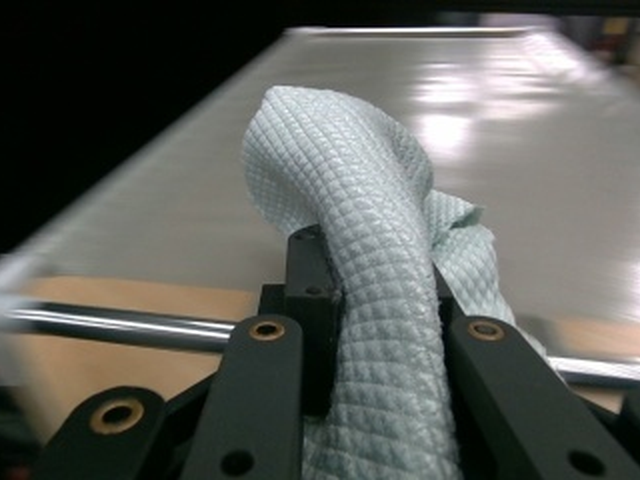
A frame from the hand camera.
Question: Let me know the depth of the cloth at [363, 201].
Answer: around 8.9 cm

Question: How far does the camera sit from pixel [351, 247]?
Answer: around 8.6 cm

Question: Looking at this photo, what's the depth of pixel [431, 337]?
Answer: around 7.4 cm

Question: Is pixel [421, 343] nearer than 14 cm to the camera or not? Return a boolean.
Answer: true

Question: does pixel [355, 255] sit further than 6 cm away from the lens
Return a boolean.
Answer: true

